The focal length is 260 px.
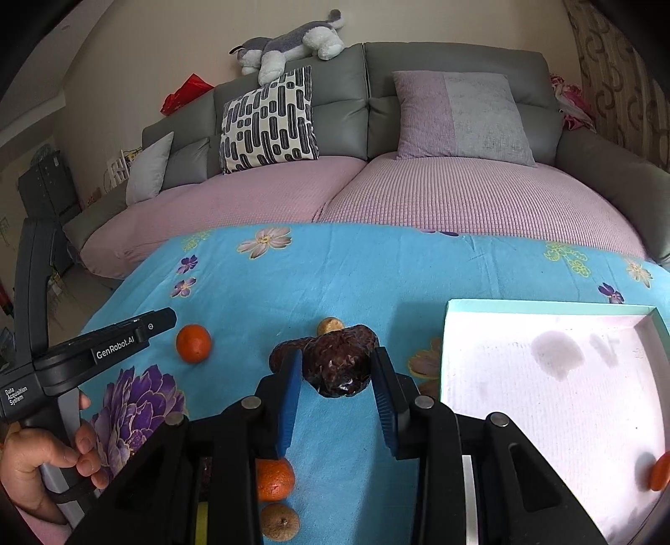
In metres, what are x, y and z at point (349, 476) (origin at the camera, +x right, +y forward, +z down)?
(0.010, 0.131, 0.119)

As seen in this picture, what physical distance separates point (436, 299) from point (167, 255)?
1.476 feet

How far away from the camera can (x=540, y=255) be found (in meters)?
0.246

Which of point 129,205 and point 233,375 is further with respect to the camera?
point 129,205

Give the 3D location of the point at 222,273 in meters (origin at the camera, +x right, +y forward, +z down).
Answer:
(-0.152, 0.327, -0.020)

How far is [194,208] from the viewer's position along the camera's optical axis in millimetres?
627

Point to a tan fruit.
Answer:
(279, 522)

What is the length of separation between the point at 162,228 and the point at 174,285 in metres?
0.440

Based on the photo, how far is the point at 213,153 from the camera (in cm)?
102.3

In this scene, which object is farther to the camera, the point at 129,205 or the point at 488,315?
the point at 129,205

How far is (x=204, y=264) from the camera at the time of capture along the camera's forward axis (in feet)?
1.158

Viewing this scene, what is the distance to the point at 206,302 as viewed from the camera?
28.9 centimetres

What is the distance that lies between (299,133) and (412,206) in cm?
55.1

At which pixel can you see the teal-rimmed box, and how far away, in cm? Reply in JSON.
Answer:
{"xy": [545, 308], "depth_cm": 16.4}

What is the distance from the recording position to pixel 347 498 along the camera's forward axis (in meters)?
0.120

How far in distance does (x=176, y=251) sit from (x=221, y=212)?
0.178m

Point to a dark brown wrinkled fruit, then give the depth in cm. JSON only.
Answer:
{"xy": [337, 369], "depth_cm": 11.5}

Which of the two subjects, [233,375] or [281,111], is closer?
[233,375]

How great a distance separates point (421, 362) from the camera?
189 millimetres

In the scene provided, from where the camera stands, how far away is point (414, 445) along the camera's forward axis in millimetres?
65

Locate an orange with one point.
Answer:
(662,472)
